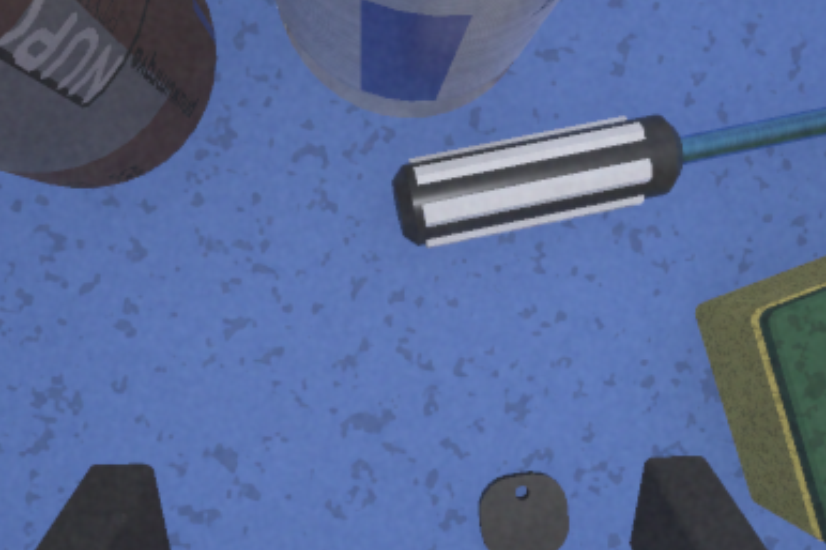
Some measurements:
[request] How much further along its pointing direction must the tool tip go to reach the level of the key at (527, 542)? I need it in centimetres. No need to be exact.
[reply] Approx. 6cm.
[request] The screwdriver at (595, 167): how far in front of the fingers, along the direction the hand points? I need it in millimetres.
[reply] Approx. 75mm.
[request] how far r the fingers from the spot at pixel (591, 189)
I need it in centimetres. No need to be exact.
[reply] Approx. 9cm.
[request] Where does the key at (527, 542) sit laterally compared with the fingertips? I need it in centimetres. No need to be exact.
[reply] 3cm right.
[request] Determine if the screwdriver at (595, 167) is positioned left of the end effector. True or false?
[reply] False.
